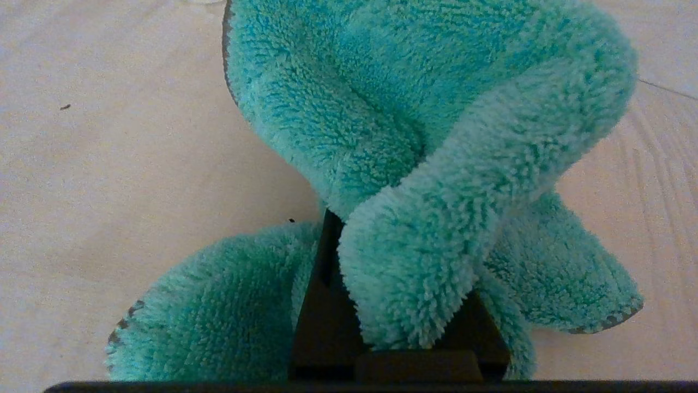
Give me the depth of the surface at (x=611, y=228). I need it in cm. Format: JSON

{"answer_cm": 15.5}

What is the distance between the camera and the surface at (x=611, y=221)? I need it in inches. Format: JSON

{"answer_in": 6.2}

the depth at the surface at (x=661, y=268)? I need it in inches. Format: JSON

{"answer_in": 5.8}

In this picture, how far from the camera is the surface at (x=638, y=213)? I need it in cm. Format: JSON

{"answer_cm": 16.1}

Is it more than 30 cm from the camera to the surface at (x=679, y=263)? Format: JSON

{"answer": false}

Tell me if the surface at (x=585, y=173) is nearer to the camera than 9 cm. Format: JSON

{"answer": false}

